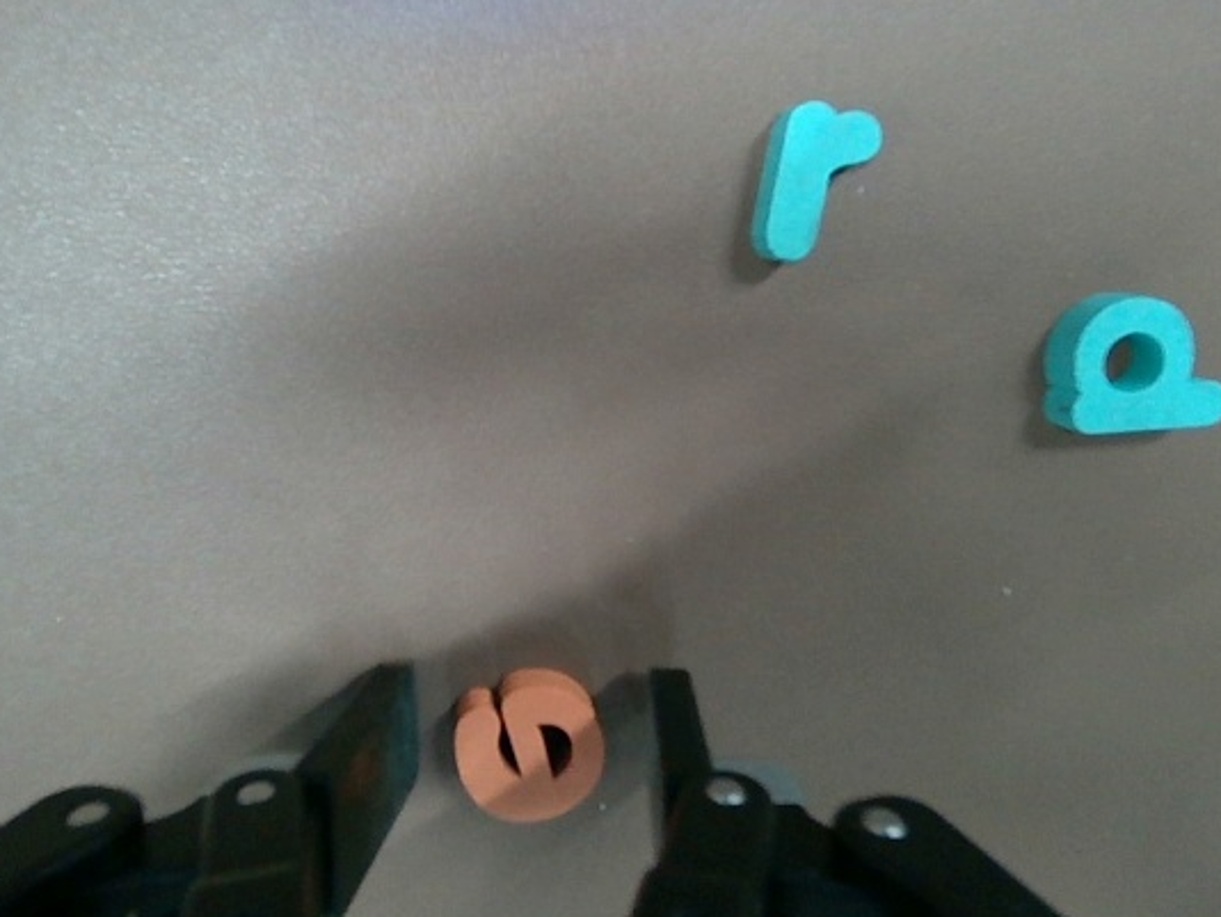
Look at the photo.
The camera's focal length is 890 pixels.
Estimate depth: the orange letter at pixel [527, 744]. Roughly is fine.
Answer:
15 centimeters
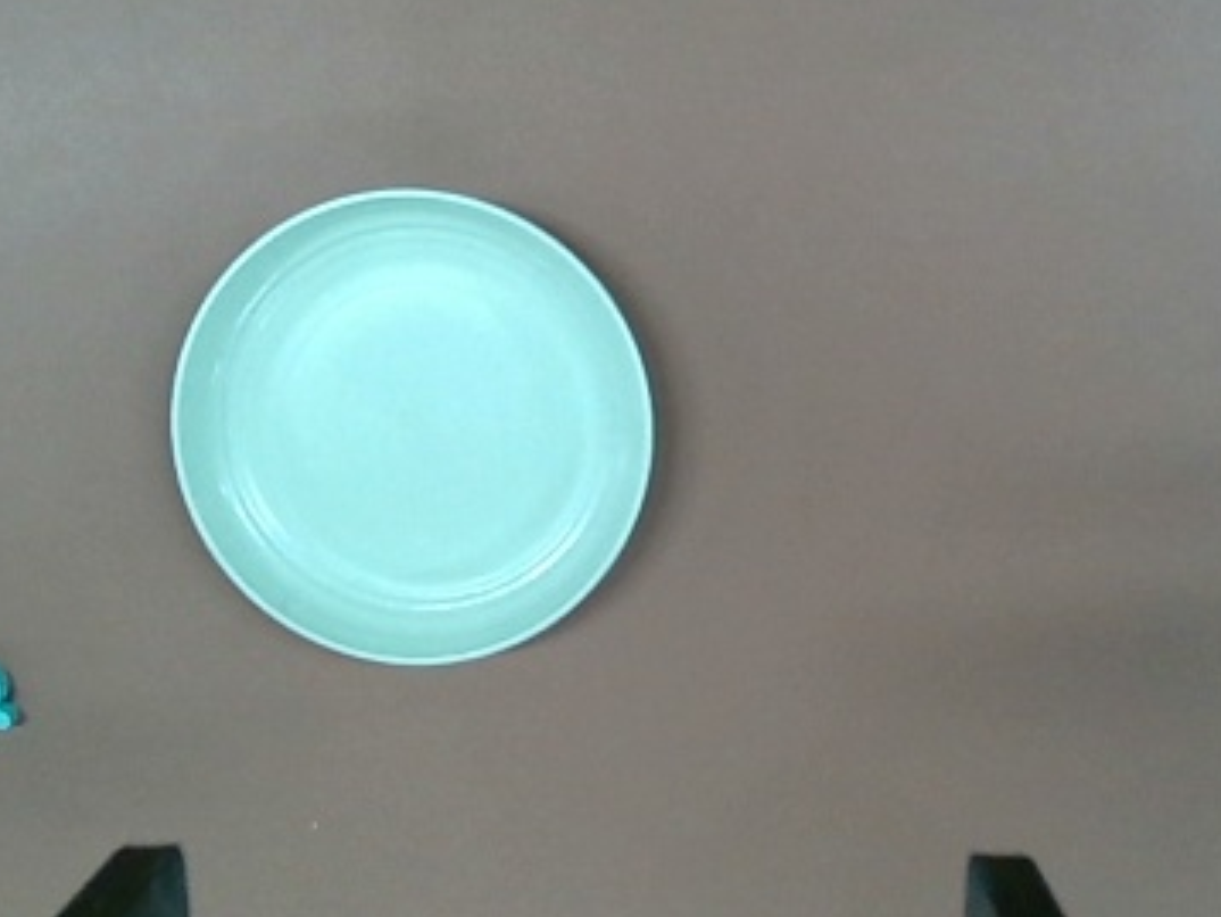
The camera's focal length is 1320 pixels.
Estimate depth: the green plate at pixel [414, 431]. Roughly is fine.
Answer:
56 centimeters
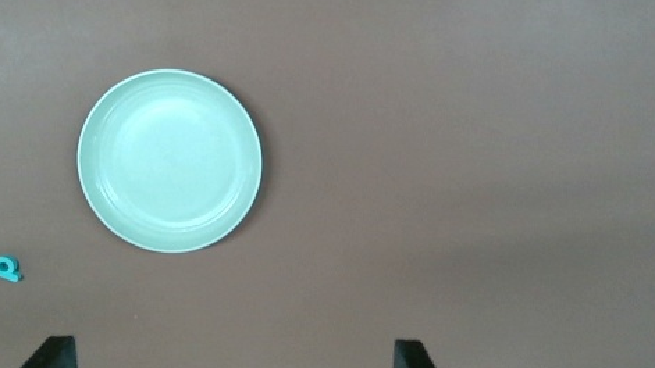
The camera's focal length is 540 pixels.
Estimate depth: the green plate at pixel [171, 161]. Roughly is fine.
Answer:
60 centimeters
